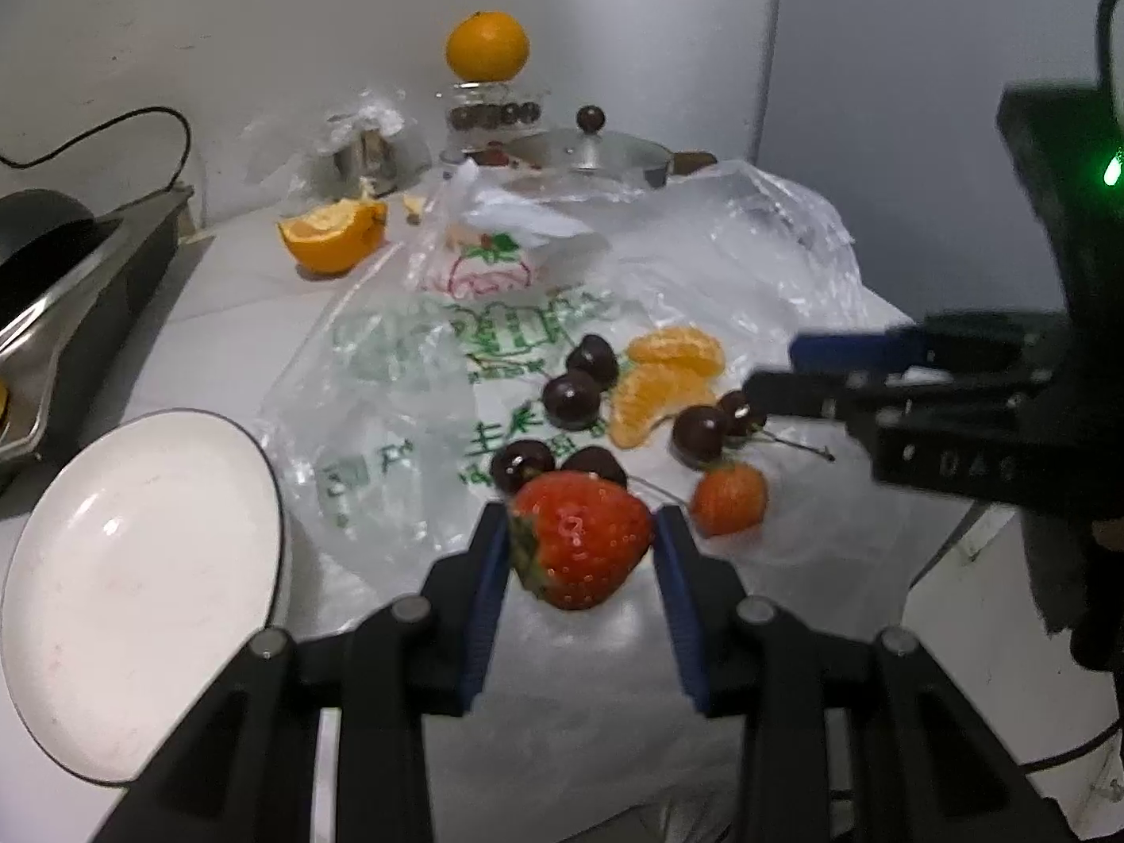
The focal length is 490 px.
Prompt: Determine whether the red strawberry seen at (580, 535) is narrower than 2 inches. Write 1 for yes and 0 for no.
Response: 1

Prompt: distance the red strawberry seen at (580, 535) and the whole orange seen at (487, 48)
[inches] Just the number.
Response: 21

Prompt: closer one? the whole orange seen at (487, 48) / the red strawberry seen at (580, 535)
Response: red strawberry

